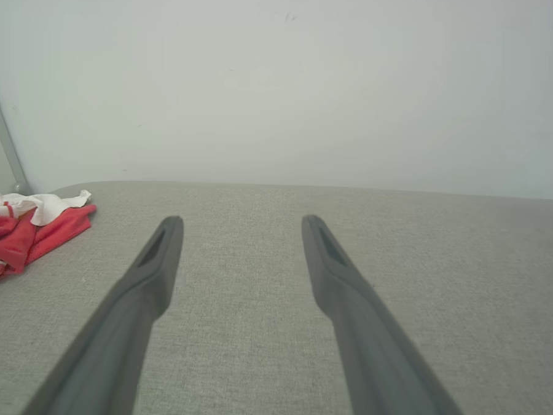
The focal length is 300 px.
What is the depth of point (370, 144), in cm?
65.4
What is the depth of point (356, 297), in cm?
7.0
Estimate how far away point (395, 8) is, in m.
0.536
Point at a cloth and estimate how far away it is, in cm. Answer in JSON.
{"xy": [13, 205], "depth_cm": 32.3}
